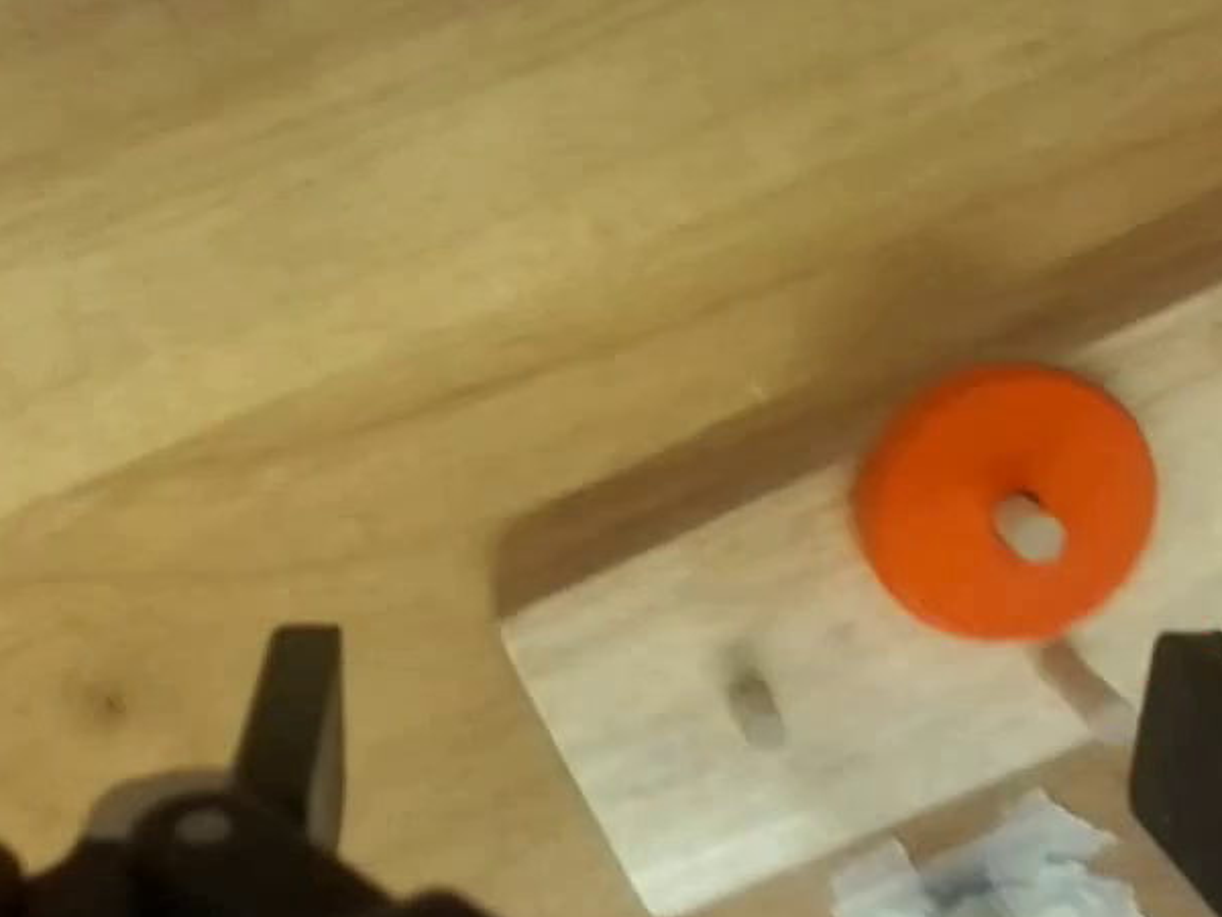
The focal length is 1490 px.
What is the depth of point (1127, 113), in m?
0.197
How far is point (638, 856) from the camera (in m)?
0.219
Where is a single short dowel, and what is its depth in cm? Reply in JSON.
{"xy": [756, 712], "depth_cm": 20.9}
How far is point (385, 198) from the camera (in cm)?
20.0
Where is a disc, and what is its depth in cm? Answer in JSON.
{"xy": [992, 583], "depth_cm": 19.5}
